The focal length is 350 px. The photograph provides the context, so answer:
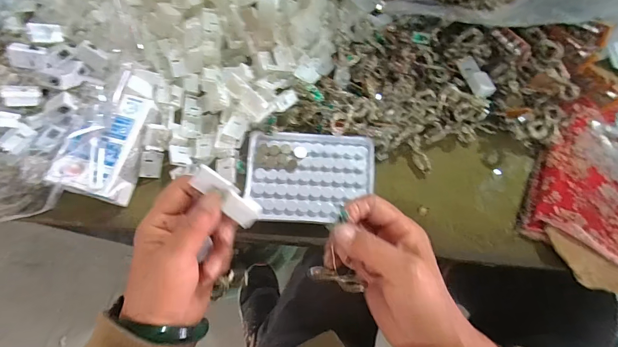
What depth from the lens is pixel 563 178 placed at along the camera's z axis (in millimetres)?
357

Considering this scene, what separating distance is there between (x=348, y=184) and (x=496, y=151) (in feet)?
0.572

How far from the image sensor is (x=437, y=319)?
237mm

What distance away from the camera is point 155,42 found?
1.286ft

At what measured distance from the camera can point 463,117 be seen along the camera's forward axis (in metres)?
0.379

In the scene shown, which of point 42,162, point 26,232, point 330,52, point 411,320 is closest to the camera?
point 411,320

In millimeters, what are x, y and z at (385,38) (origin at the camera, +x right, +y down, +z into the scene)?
(86, -152, 394)

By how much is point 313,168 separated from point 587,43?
0.302m

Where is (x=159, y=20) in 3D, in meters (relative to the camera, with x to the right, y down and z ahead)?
(-0.166, -0.170, 0.389)

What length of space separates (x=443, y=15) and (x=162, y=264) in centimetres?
33.8

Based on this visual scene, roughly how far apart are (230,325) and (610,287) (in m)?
0.895

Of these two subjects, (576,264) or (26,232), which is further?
(26,232)

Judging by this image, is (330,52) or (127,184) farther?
(330,52)

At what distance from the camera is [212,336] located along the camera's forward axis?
3.204ft

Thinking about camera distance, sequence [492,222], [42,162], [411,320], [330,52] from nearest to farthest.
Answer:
[411,320] < [42,162] < [492,222] < [330,52]

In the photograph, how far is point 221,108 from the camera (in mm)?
362

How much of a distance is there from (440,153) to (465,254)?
10.8 centimetres

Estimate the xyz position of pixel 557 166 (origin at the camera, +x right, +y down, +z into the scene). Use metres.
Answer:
(0.256, -0.007, 0.360)

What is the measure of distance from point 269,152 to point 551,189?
0.945 ft

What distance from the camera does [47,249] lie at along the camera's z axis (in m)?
1.058

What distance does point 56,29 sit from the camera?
0.353 m

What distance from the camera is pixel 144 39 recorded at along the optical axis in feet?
1.279
